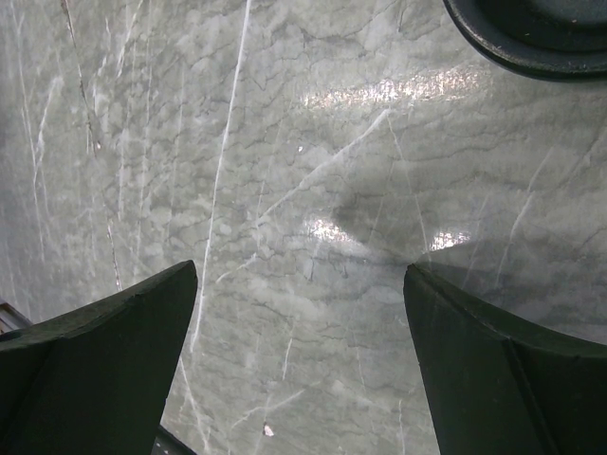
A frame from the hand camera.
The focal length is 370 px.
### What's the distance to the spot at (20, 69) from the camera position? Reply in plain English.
The spot at (20, 69) is at a depth of 351 mm.

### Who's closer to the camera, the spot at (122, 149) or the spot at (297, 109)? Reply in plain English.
In this photo, of the spot at (122, 149) and the spot at (297, 109), the one closer to the camera is the spot at (297, 109).

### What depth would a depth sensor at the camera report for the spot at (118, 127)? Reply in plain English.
Seen from the camera, the spot at (118, 127) lies at a depth of 265 mm.

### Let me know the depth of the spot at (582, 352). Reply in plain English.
The camera is separated from the spot at (582, 352) by 62 mm.

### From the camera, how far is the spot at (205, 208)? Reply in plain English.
The spot at (205, 208) lies at roughly 224 mm from the camera.

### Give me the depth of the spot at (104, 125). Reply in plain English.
The spot at (104, 125) lies at roughly 276 mm from the camera.

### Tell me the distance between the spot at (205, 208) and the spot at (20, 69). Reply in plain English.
From the spot at (205, 208) to the spot at (20, 69) it is 284 mm.

